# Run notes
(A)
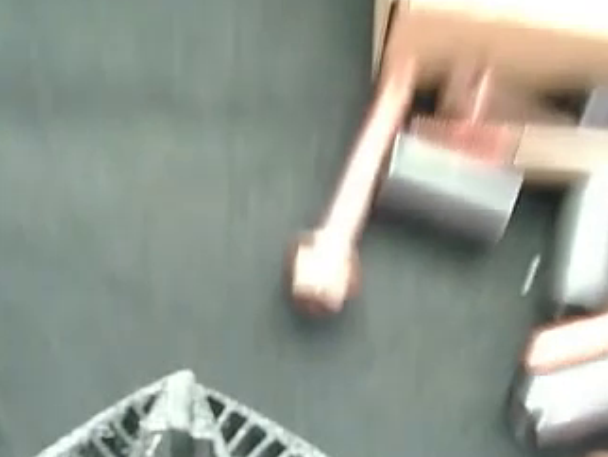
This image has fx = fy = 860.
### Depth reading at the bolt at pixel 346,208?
~23.7 cm

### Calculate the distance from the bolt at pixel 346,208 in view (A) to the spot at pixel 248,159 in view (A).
~3.6 cm

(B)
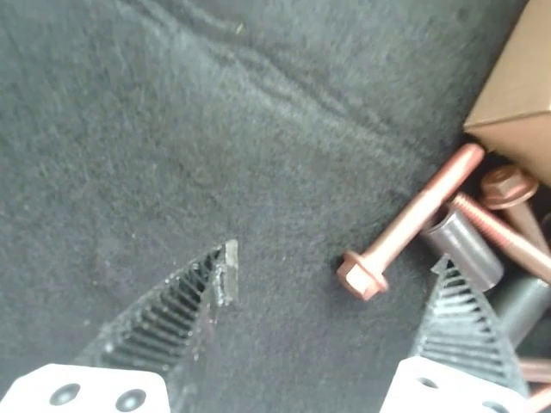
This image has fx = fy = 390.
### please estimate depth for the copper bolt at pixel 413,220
~13.9 cm

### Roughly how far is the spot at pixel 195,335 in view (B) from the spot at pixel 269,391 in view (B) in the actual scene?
~6.1 cm

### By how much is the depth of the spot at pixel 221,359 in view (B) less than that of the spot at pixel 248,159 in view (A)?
11.5 cm

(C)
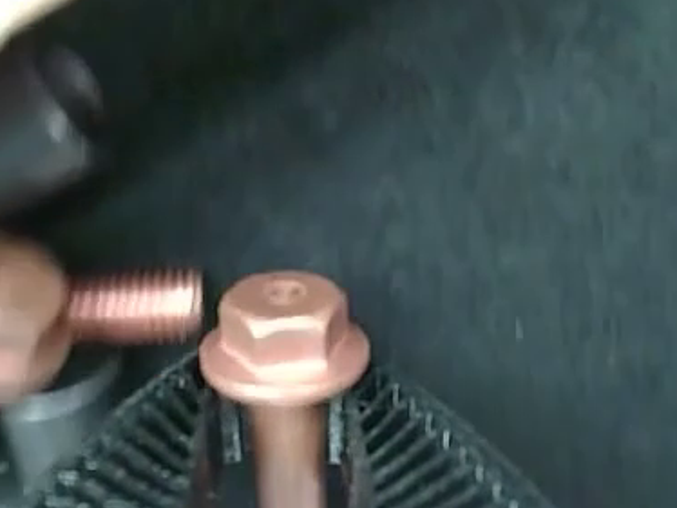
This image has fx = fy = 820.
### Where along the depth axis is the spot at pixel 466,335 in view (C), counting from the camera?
~13.4 cm

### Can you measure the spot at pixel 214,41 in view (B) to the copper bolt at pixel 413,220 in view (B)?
~9.3 cm

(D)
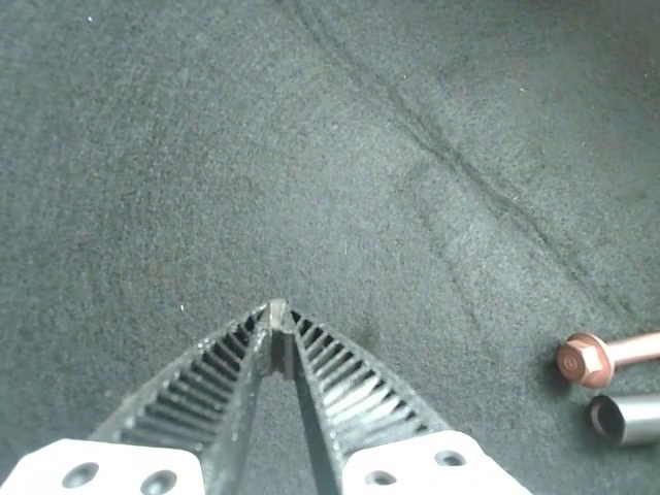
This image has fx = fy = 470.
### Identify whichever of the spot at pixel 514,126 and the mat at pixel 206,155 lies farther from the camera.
the spot at pixel 514,126

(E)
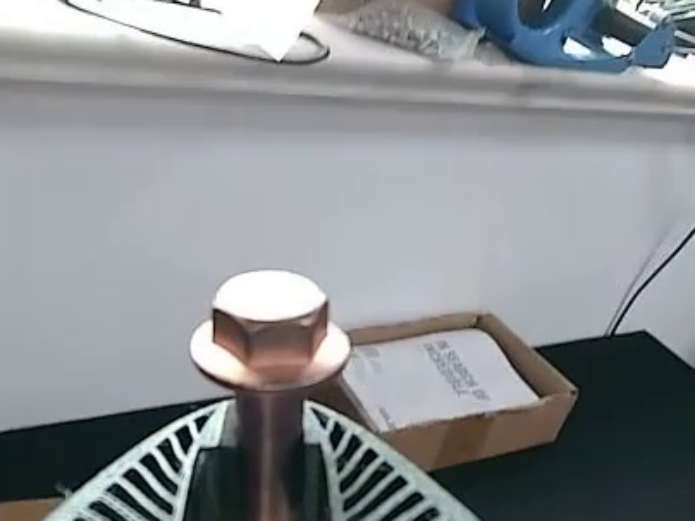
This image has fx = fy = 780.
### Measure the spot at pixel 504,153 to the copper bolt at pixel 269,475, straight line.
~55.2 cm

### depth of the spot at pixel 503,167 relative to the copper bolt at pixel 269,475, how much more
~52.9 cm

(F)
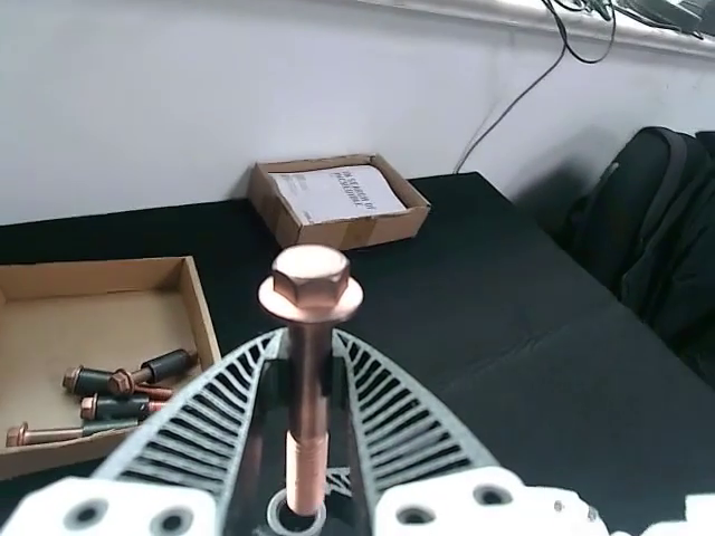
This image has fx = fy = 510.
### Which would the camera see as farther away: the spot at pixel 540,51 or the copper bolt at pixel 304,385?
the spot at pixel 540,51

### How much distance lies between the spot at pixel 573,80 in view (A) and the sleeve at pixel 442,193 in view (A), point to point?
~5.5 cm

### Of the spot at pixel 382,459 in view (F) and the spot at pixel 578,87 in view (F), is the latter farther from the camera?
yes

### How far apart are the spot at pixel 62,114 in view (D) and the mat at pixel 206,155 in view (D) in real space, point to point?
~5.2 cm

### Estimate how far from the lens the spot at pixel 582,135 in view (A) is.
~25.2 cm

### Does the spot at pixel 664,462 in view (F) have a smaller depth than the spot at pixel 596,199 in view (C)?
no

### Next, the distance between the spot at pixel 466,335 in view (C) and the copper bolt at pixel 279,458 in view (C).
~3.7 cm

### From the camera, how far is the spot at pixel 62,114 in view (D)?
~16.9 cm

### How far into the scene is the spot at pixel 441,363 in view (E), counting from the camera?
~64.8 cm

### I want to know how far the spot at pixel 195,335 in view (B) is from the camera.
~9.6 cm

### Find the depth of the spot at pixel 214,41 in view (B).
~13.5 cm

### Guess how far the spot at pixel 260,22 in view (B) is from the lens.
~13.7 cm

